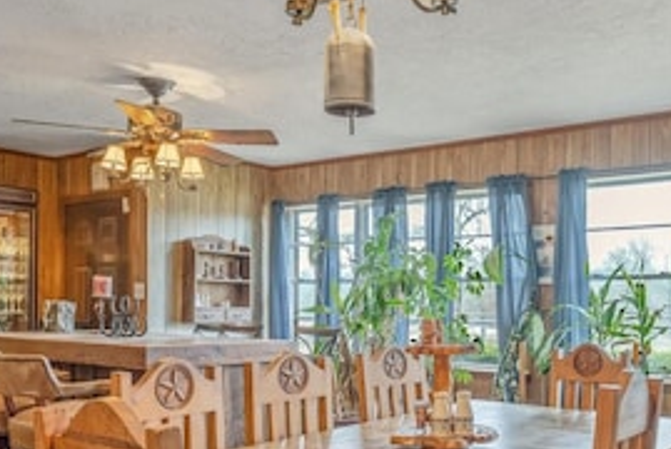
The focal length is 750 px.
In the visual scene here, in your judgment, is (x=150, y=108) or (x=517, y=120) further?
(x=517, y=120)

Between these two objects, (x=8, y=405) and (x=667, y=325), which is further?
(x=667, y=325)

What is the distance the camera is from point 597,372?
3198 millimetres

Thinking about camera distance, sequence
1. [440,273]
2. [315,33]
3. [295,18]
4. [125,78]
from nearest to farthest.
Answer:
[295,18]
[315,33]
[125,78]
[440,273]

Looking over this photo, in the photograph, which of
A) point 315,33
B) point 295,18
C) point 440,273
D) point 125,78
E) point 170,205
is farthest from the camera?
point 170,205

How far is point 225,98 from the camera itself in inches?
188

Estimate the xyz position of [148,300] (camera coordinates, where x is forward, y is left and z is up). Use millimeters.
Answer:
(6237, 1444, -632)

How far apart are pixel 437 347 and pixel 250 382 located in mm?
749

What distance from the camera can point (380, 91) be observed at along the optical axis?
450 centimetres

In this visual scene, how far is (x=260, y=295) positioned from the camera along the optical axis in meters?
6.99

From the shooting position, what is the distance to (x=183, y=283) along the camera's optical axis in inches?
255

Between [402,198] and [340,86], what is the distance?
412 cm

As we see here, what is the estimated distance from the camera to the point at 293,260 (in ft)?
22.8

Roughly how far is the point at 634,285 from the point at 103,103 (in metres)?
3.47

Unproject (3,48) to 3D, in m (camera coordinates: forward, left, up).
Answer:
(4.07, 1.57, 0.83)

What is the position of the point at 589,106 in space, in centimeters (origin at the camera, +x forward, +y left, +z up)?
(459, -159, 73)

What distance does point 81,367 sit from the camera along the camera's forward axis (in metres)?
4.33

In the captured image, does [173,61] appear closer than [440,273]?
Yes

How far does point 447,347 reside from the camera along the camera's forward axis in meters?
2.30

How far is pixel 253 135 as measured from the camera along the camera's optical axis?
4.27 meters

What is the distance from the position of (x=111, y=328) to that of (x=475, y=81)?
2.80 meters

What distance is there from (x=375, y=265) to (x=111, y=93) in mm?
2102

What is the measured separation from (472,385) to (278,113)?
7.79ft
